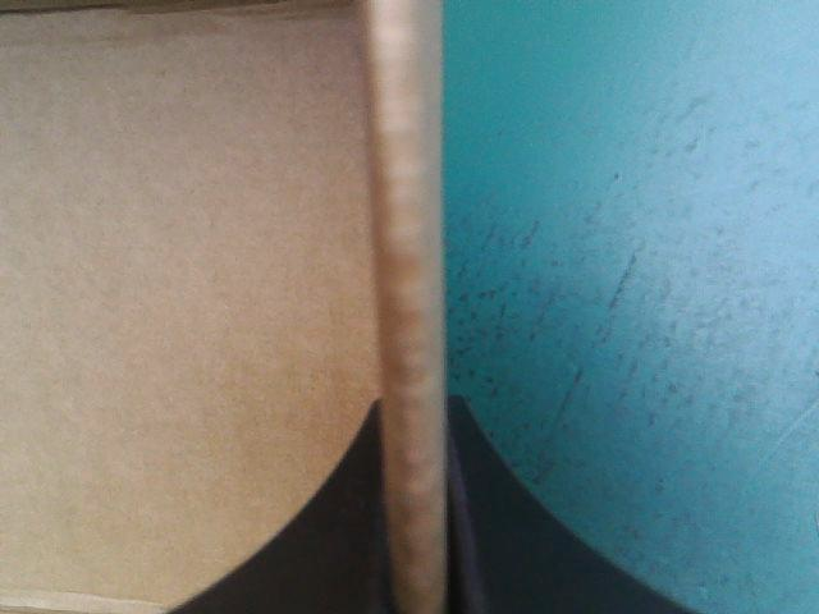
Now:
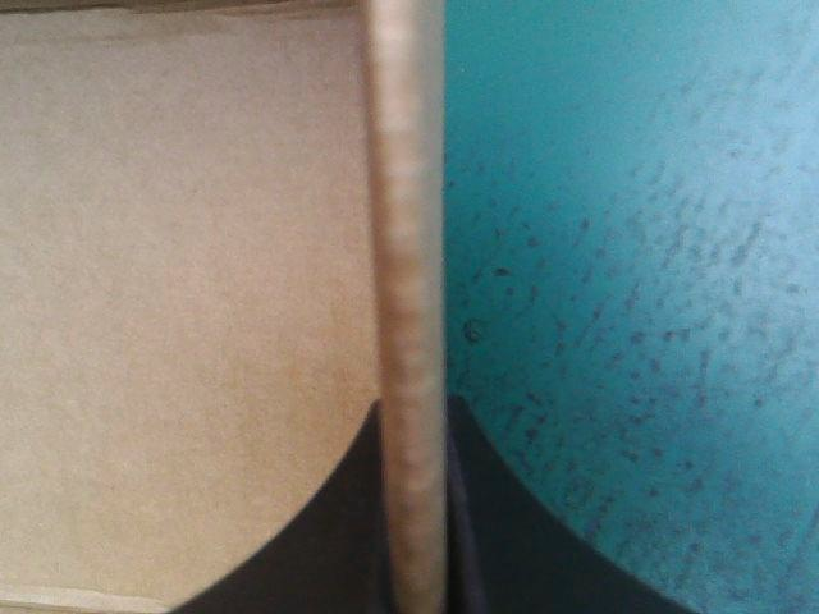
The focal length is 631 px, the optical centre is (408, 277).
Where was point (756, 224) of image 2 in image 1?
[539, 220]
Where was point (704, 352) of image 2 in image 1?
[505, 304]
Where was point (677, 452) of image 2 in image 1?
[485, 370]
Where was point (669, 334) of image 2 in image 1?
[485, 293]
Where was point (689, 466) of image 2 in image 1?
[492, 379]
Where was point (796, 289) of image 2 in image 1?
[559, 262]
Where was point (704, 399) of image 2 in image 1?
[503, 335]
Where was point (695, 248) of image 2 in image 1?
[503, 236]
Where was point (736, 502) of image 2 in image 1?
[518, 400]
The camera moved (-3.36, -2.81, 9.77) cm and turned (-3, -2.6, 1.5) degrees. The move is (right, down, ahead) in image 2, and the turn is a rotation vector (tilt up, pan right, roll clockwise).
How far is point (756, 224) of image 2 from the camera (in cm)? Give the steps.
In image 1: (539, 220)
Lens distortion: small
Without the rotation = (539, 220) rotated by (3, 2.6, -1.5) degrees = (568, 182)
Disparity in x = 568 - 756 = -188 px
Pixels from centre = 568 - 408 = 160 px
Depth = (focal length * move right - pixels from centre * move ahead) / disparity = (631 * (-3.36) - 160 * 9.77) / (-188) = (-2120.16 - 1563.2) / (-188) = -3683.36 / (-188) = 19.6 cm
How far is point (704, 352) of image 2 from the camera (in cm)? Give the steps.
In image 1: (505, 304)
Lens distortion: small
Without the rotation = (505, 304) rotated by (3, 2.6, -1.5) degrees = (535, 268)
Disparity in x = 535 - 704 = -169 px
Pixels from centre = 535 - 408 = 127 px
Depth = (focal length * move right - pixels from centre * move ahead) / disparity = (631 * (-3.36) - 127 * 9.77) / (-169) = (-2120.16 - 1240.79) / (-169) = -3360.95 / (-169) = 19.9 cm
